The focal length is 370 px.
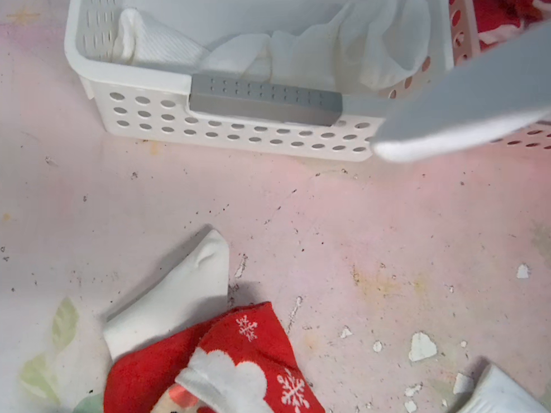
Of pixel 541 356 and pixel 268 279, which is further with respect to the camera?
pixel 541 356

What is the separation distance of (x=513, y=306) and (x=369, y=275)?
11.0 centimetres

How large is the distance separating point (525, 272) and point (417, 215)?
0.292ft

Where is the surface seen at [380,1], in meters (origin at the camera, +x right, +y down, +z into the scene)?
(0.063, -0.122, 0.269)

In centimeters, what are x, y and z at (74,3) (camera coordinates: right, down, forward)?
(-10.5, -9.9, 18.6)

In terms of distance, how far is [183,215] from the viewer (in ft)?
0.833

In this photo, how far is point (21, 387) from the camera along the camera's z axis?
0.638ft

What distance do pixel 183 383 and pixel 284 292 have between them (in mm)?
91

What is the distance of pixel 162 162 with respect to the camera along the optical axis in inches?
10.27

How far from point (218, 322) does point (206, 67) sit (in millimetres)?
160

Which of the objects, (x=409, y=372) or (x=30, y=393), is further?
(x=409, y=372)

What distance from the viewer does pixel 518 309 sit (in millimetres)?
306

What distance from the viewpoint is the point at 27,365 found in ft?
0.651

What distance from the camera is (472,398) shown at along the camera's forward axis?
0.900 feet

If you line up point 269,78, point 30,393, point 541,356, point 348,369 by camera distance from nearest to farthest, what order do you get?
point 30,393, point 348,369, point 269,78, point 541,356

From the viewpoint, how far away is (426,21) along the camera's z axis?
0.837 ft

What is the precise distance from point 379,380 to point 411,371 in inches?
0.93

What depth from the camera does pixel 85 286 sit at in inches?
8.73

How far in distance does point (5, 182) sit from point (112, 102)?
9.5cm

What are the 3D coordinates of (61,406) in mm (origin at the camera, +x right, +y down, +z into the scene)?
(-129, 113, 198)

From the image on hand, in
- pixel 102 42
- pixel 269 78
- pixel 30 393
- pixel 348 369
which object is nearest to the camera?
pixel 30 393

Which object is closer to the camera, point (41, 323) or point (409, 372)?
point (41, 323)

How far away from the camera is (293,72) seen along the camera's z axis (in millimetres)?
278
